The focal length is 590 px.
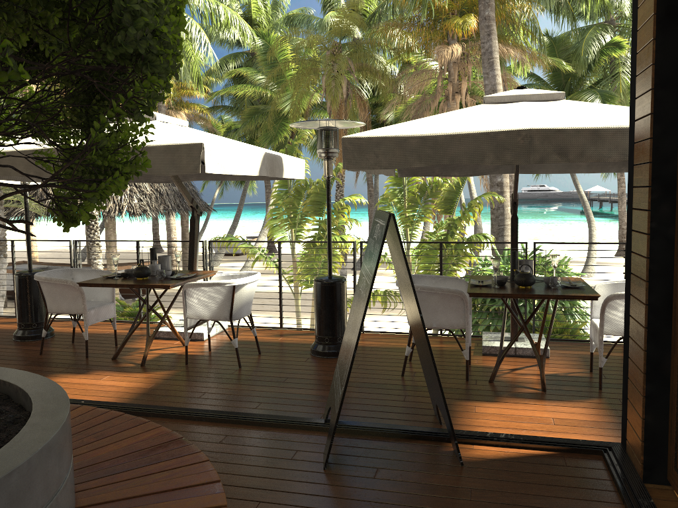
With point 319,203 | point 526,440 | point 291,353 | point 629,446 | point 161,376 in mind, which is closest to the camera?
point 629,446

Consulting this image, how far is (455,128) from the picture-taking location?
3.78 meters

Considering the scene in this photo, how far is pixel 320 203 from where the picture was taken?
1092 cm

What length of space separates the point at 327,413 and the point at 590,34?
1195 inches

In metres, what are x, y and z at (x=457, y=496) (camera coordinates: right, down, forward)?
(0.59, 1.25, 2.90)

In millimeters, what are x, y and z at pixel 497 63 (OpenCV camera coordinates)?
(3109, -3513, 11511)

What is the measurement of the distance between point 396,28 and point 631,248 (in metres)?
17.1

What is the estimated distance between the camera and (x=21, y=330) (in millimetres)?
6214

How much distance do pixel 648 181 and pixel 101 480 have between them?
107 inches

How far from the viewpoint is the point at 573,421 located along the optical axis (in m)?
3.82

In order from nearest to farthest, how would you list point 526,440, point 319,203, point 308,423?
point 526,440 → point 308,423 → point 319,203

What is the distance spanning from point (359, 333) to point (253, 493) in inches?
38.1

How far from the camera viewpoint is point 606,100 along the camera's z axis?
2745 centimetres

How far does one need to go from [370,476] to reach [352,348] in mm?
674

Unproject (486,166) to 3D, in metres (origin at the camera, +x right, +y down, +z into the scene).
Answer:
(1.50, -0.78, 5.95)

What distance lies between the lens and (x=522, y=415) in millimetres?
3929

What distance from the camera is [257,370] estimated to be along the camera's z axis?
502 cm

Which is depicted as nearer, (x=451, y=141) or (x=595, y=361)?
(x=451, y=141)

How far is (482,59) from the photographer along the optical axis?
11.6 meters

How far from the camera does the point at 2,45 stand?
979 mm

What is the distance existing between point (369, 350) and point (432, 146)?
252 cm

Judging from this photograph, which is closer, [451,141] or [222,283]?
[451,141]

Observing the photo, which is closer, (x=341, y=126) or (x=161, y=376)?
(x=161, y=376)
